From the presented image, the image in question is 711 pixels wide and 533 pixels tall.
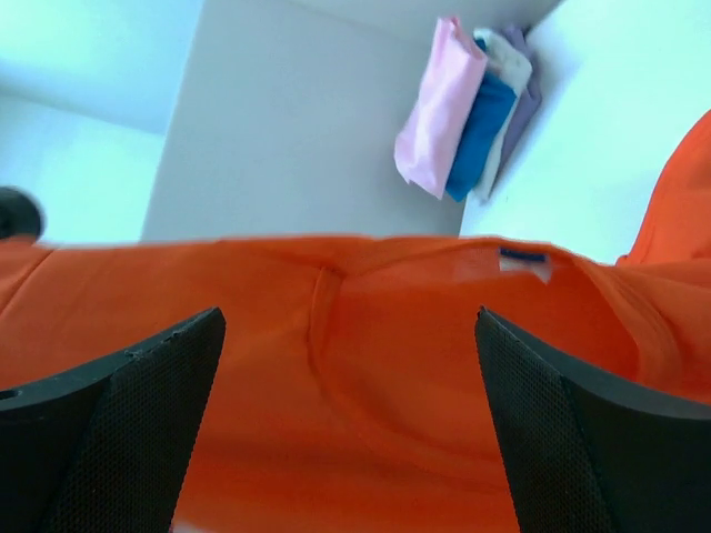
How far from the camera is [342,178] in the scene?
2.647 feet

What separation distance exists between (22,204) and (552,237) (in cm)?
52.2

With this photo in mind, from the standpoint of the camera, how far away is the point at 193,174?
2.481ft

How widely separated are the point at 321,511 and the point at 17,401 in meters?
0.162

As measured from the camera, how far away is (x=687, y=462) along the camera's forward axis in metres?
0.052

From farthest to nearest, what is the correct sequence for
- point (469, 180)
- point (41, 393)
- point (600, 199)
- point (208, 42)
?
point (208, 42) → point (469, 180) → point (600, 199) → point (41, 393)

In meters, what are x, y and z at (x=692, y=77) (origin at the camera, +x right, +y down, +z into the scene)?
(0.272, -0.155, 0.358)

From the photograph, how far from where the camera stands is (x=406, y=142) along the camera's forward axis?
72.7 cm

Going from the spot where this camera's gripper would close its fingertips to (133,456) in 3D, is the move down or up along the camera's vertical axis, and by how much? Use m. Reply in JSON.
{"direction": "down", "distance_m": 0.023}

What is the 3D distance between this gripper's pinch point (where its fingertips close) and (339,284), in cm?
6.3

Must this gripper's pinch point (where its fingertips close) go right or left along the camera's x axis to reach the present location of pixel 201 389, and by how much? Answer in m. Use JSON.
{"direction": "left", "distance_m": 0.044}

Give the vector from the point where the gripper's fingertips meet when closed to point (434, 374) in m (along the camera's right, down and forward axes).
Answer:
(0.039, 0.034, 0.057)

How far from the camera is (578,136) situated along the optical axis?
499mm

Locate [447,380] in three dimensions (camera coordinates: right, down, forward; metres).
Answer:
(0.039, 0.055, 0.205)

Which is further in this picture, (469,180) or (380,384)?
(469,180)

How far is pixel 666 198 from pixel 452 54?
375 millimetres

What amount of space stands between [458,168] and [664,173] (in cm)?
35.7

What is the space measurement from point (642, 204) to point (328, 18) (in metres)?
0.666

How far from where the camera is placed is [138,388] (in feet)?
0.309

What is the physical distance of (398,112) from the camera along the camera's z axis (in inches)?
32.67

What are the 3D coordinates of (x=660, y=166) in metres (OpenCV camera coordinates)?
(0.254, -0.084, 0.370)

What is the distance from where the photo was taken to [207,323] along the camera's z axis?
0.445 feet

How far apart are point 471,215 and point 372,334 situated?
0.584 m

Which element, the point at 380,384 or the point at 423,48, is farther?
the point at 423,48

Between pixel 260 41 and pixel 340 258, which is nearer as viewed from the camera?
pixel 340 258

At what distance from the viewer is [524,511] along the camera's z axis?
0.340ft

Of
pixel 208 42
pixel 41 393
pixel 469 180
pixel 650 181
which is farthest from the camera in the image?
pixel 208 42
